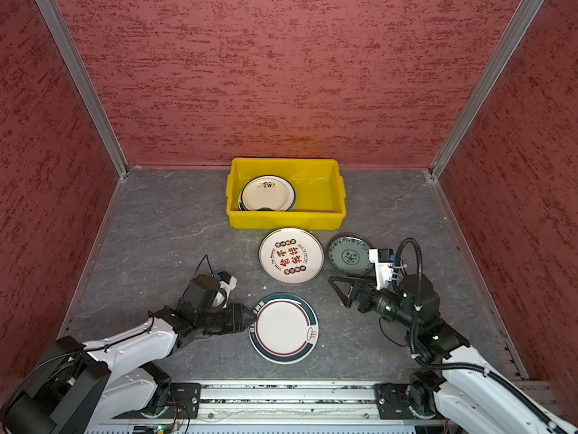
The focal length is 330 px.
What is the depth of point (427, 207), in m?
1.151
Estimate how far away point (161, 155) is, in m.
1.241
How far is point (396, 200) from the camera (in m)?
1.162
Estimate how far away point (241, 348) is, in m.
0.831
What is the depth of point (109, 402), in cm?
52.6
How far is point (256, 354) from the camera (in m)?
0.815
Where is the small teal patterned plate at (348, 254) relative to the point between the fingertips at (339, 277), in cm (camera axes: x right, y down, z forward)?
7.3, -2.2, 20.2
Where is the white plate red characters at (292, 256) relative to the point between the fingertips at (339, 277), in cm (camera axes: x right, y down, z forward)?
-10.0, -1.9, 19.6
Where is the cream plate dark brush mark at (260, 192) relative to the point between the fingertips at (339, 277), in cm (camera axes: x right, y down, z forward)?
-19.8, -21.5, 30.3
